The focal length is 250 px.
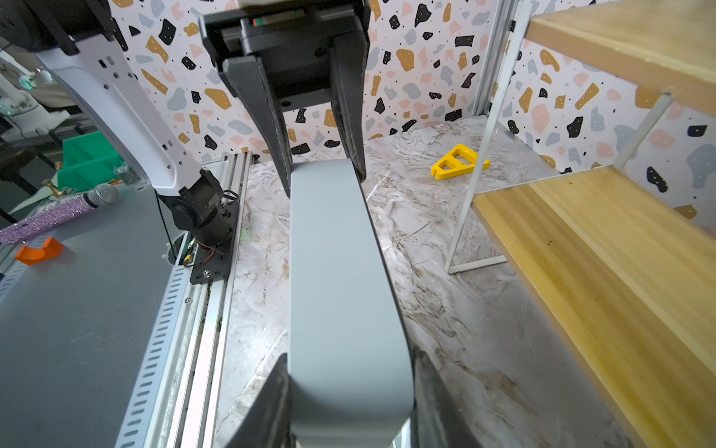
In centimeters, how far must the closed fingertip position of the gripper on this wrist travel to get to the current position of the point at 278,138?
12.6

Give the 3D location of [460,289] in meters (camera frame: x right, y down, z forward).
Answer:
(0.178, 0.103, 0.414)

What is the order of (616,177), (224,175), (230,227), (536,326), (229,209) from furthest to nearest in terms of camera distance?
(224,175) > (229,209) > (230,227) > (536,326) > (616,177)

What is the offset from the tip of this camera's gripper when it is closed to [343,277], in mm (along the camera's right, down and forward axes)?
(-5, -30, 7)

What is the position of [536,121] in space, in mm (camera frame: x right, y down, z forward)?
(461, -236, 626)

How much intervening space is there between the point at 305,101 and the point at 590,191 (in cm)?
34.7

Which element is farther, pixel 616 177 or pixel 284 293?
pixel 284 293

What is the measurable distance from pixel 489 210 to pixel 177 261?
0.567 m

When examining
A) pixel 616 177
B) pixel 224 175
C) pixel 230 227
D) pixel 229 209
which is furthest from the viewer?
pixel 224 175

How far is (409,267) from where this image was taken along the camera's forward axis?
45.0 centimetres

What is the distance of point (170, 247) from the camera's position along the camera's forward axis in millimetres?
535

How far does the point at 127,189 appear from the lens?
0.690 meters

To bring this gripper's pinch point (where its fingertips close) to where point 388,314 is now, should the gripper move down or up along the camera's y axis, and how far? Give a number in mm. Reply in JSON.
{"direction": "up", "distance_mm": 19}

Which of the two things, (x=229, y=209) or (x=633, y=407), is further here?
(x=229, y=209)

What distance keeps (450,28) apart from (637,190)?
1.839ft

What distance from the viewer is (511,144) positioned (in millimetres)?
654

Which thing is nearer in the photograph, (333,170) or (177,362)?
(333,170)

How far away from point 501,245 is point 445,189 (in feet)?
1.027

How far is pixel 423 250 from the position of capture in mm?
470

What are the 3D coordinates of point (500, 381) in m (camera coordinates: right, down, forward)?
(0.193, 0.194, 0.327)

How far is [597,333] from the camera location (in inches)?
8.14

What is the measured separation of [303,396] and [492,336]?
0.376m

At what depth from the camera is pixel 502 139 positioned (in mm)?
670

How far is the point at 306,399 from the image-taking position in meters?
0.075

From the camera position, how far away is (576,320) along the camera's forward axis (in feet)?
0.705

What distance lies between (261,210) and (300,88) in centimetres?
44.1

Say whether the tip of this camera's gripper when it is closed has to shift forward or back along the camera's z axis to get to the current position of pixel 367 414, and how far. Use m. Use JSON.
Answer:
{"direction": "back", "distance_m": 0.020}
